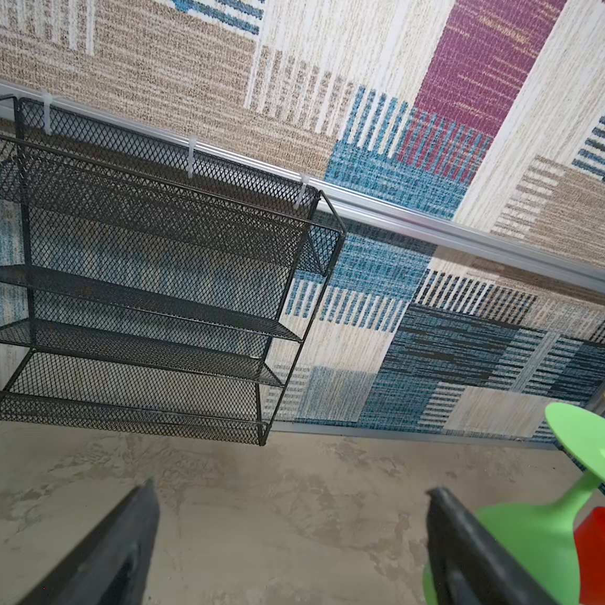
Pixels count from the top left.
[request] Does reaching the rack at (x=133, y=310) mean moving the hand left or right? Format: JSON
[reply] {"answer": "left"}
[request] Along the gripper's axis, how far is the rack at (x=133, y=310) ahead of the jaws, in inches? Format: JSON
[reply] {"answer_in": 13.8}
